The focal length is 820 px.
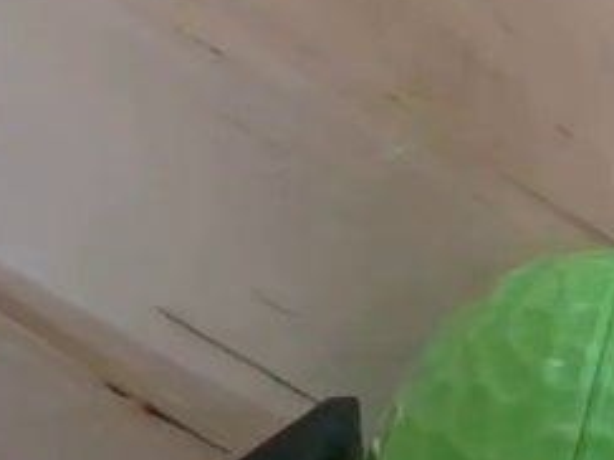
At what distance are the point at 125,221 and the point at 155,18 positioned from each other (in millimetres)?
27

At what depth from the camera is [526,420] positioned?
2.96 inches

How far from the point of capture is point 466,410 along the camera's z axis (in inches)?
3.12

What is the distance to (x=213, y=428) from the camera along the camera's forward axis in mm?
119

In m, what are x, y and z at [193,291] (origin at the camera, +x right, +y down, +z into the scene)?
(-0.015, 0.009, 0.118)

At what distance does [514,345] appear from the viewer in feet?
0.262

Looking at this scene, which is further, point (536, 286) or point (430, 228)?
point (430, 228)

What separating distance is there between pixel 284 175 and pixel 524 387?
0.167ft

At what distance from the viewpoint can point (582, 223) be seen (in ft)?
0.368

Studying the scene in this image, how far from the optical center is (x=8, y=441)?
0.121 m

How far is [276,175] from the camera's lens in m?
0.116

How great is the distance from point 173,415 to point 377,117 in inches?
1.97

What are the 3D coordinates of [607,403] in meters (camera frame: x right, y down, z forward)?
(0.028, 0.016, 0.074)

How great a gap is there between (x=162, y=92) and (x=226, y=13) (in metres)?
0.013

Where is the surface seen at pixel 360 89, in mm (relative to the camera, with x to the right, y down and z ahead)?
(8, -19, 115)

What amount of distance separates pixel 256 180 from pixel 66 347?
0.112ft

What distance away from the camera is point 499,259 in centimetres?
11.4

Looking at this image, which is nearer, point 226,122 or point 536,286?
point 536,286

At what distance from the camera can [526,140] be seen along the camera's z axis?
11.3cm

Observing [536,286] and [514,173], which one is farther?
[514,173]

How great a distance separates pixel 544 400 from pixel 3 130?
3.15 inches
